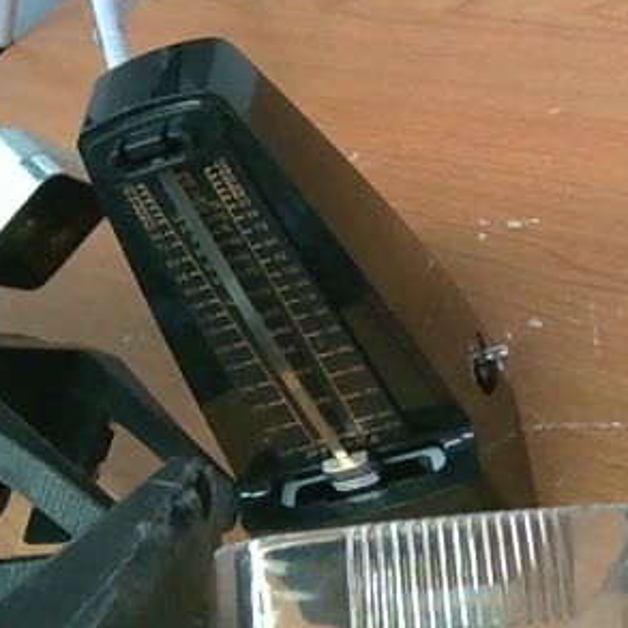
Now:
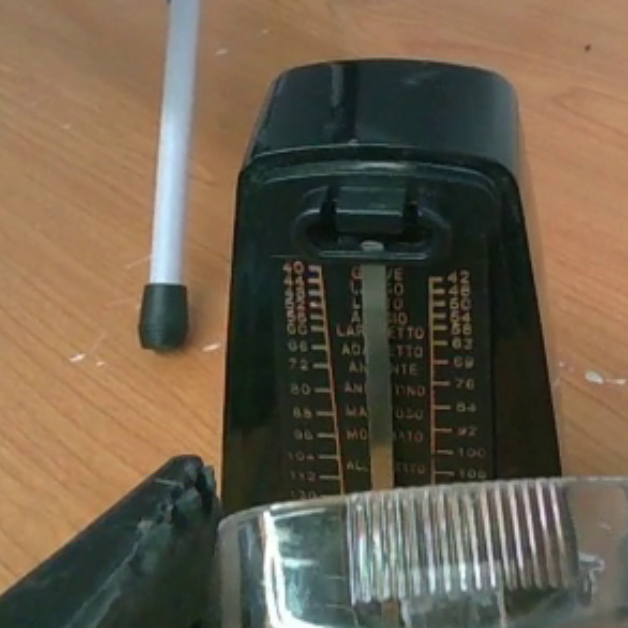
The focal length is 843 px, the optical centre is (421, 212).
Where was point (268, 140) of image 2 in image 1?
[88, 123]
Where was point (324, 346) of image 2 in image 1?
[169, 230]
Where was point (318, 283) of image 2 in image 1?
[147, 195]
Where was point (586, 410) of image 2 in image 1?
[511, 250]
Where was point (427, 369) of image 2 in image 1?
[233, 225]
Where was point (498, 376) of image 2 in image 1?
[279, 216]
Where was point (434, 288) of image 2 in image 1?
[208, 174]
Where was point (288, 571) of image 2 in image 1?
moved
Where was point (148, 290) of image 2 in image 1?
hidden
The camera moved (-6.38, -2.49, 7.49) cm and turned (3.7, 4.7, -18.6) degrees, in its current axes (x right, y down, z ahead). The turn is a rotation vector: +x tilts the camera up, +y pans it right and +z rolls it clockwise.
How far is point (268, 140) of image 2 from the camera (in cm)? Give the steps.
Match in image 1: (88, 123)
Lens distortion: small
Without the rotation = (88, 123) rotated by (-3.7, -4.7, 18.6) degrees = (49, 59)
Parallax in x = 49 − 268 = -219 px
Pixels from centre = 49 − 421 = -372 px
Depth = (focal length × move right − pixels from centre × move ahead) / parallax = (843 × (-6.38) − (-372) × 7.49) / (-219) = (-5378.34 − (-2786.28)) / (-219) = -2592.06 / (-219) = 11.8 cm
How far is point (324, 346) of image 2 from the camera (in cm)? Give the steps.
Match in image 1: (169, 230)
Lens distortion: small
Without the rotation = (169, 230) rotated by (-3.7, -4.7, 18.6) degrees = (92, 190)
Parallax in x = 92 − 324 = -232 px
Pixels from centre = 92 − 421 = -329 px
Depth = (focal length × move right − pixels from centre × move ahead) / parallax = (843 × (-6.38) − (-329) × 7.49) / (-232) = (-5378.34 − (-2464.21)) / (-232) = -2914.13 / (-232) = 12.6 cm
